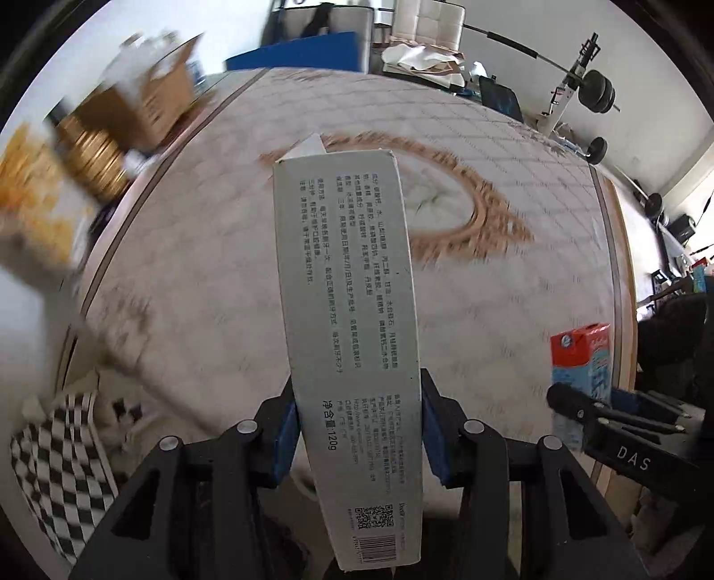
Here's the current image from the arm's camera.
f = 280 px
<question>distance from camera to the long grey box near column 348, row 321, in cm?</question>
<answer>roughly 9.6 cm</answer>
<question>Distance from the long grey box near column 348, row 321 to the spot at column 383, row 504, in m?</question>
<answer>roughly 0.086 m</answer>
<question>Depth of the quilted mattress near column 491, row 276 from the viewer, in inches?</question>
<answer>roughly 12.4 in</answer>
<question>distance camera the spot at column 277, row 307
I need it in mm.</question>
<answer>roughly 299 mm</answer>
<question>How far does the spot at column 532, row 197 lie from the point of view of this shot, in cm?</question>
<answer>roughly 36.0 cm</answer>
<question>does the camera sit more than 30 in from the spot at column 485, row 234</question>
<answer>no</answer>
